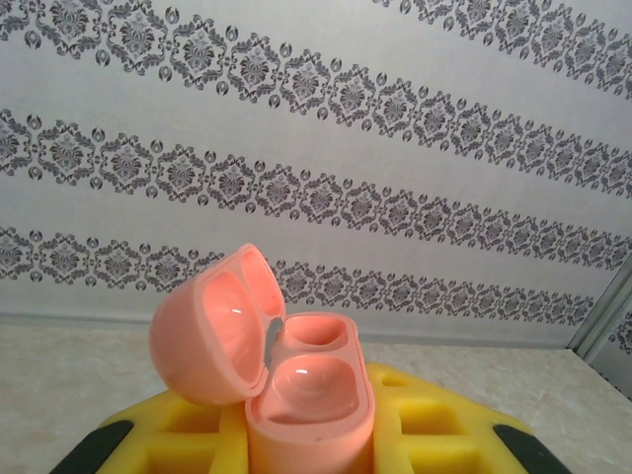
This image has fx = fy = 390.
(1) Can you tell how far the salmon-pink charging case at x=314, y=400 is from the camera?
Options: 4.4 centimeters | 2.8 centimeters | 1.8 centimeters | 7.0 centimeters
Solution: 7.0 centimeters
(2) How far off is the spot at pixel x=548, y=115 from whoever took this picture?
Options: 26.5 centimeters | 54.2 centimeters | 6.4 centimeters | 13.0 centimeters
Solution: 54.2 centimeters
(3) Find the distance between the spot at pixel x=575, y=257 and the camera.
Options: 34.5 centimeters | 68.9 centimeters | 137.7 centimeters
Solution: 68.9 centimeters
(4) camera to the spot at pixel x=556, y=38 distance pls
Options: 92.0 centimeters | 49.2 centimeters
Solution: 49.2 centimeters
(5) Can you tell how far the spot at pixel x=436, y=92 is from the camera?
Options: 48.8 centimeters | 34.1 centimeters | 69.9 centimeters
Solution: 48.8 centimeters
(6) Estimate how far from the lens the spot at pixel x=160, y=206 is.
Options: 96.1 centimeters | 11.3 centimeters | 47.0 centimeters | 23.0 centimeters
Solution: 47.0 centimeters
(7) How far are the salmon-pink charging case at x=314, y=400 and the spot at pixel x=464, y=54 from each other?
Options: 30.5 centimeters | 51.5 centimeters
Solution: 51.5 centimeters
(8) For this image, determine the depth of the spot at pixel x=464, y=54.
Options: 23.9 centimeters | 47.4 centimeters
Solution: 47.4 centimeters
